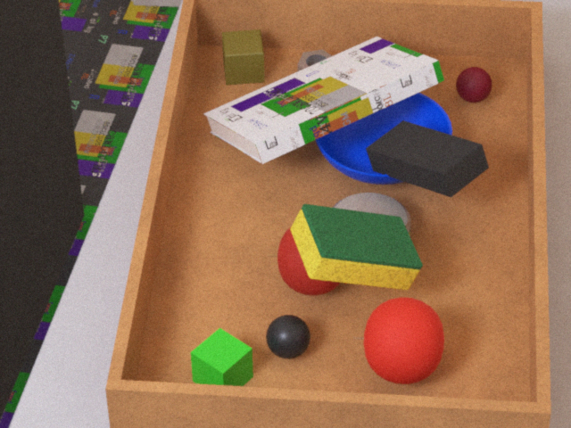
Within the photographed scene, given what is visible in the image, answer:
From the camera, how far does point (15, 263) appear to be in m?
2.859

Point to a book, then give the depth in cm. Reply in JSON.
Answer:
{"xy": [323, 98], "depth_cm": 200.6}

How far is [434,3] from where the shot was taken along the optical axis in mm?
2137

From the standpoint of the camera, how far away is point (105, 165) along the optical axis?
329.7 cm

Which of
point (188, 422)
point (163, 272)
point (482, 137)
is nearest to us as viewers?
point (188, 422)

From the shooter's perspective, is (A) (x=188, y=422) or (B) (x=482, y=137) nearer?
(A) (x=188, y=422)

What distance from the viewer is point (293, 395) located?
172.4 cm

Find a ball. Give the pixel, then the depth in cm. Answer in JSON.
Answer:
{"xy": [474, 85], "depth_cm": 209.5}

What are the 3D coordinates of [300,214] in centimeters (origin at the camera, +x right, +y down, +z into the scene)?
(1.4, 0.0, 183.7)

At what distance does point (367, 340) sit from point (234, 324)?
0.157 meters

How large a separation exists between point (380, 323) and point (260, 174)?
0.318 metres

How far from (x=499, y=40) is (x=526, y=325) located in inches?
16.36

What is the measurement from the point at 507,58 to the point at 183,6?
37.2 cm

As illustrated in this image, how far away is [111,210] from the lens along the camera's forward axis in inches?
79.14

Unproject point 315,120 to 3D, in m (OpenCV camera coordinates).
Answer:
(0.031, -0.096, 1.966)

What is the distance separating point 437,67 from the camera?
2.006m

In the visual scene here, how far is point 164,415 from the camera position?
175.1 cm

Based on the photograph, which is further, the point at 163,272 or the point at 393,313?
the point at 163,272

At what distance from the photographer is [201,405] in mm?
1736
